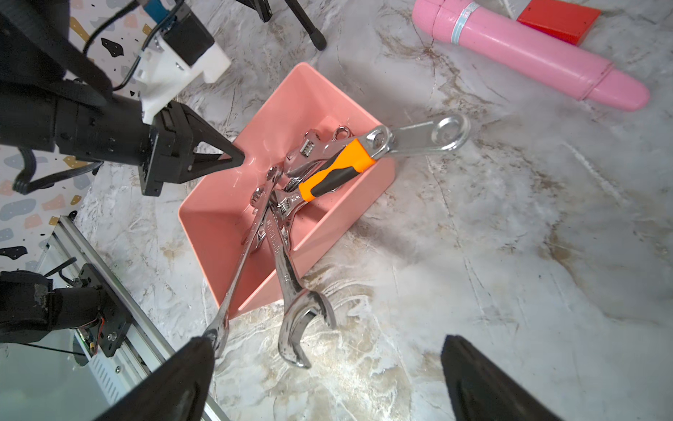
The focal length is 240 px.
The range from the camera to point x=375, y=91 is 32.8 centimetres.
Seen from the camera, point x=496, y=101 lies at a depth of 26.8 centimetres.
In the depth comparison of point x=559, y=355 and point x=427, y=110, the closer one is point x=559, y=355.
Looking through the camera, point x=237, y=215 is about 35.8 centimetres away.
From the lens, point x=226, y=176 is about 31.1 centimetres away.
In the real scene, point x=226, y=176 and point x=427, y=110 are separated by 26.2 centimetres, point to point.
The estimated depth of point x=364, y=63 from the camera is 34.4 centimetres.
